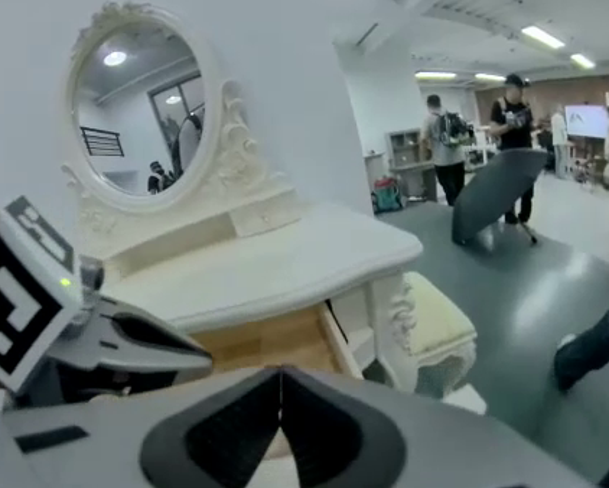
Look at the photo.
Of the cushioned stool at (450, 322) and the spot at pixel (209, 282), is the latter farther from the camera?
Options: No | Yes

No

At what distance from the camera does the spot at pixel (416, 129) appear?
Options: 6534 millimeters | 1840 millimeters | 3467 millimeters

3467 millimeters

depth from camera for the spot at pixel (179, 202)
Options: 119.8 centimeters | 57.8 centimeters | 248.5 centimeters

57.8 centimeters

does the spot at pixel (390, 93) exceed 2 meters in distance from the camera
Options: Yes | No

Yes

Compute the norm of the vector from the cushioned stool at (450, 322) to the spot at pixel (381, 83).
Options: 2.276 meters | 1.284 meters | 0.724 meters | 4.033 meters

4.033 meters

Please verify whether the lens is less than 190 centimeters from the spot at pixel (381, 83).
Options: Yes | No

No

